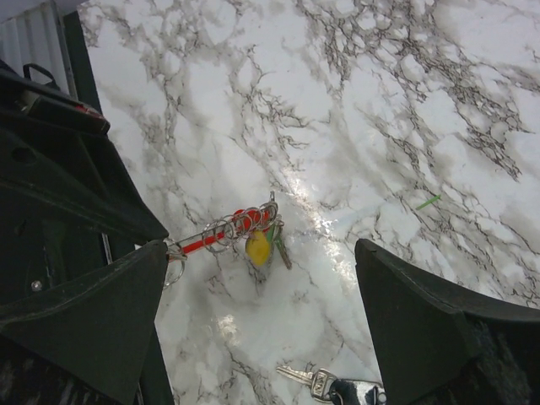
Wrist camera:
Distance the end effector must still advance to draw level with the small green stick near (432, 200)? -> About 5.0 in.
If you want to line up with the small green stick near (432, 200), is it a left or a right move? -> Right!
